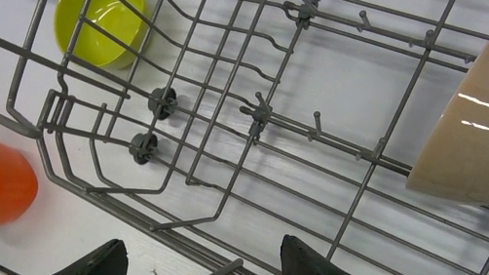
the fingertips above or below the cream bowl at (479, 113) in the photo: below
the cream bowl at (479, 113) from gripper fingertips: 17.0 centimetres
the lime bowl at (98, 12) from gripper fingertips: 39.7 centimetres
